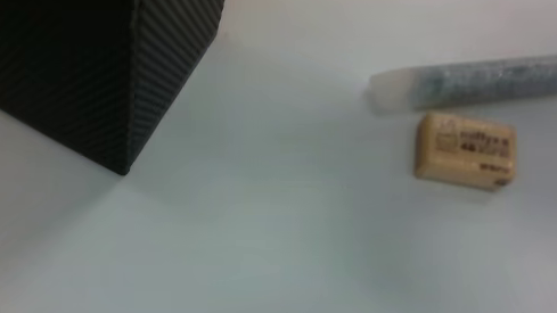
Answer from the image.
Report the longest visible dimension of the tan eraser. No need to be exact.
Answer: Roughly 0.04 m.
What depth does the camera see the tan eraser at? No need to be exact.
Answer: Its depth is about 0.26 m.
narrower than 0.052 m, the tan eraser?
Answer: Yes.
